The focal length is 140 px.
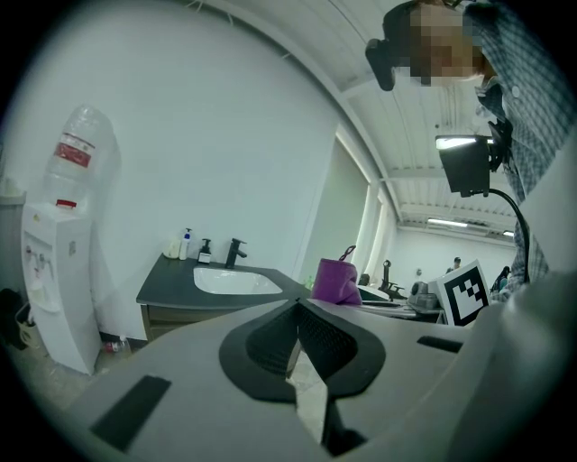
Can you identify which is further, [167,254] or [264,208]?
[264,208]

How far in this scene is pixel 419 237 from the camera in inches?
138.12

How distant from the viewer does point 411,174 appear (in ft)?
6.593

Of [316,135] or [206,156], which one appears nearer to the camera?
[206,156]

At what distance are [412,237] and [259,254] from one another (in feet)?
16.189

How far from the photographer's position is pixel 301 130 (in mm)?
1082

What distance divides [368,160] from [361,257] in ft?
5.892

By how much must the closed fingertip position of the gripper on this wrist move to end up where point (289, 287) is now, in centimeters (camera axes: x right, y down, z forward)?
(-3.2, 28.3, 67.7)

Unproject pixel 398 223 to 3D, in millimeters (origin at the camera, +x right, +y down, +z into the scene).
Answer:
(3539, -285, 3972)

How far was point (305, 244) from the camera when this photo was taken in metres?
1.304

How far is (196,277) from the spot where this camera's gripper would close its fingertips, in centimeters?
65.0

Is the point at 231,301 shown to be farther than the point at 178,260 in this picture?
No

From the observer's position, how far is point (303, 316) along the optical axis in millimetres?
96

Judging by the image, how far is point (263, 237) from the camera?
1.008 m

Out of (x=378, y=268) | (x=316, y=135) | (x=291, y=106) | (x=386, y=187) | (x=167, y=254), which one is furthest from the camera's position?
(x=378, y=268)

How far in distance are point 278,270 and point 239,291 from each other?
1.388ft

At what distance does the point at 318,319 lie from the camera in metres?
0.079

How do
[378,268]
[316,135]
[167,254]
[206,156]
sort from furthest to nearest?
[378,268], [316,135], [206,156], [167,254]

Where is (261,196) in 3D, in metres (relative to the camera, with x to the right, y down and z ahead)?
(-0.230, -0.256, 0.952)

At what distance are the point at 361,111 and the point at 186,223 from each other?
2340 millimetres

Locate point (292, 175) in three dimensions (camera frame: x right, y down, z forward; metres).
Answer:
(-0.010, -0.473, 1.095)

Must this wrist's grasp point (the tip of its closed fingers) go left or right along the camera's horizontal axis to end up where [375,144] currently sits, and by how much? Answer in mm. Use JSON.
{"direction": "right", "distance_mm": 1365}

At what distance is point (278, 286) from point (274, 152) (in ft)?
3.132

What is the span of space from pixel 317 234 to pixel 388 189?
268.4 centimetres

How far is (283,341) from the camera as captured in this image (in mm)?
81

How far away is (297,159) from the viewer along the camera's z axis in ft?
3.627

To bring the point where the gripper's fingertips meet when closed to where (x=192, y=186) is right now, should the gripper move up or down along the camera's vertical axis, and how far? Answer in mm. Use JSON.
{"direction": "up", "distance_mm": 315}
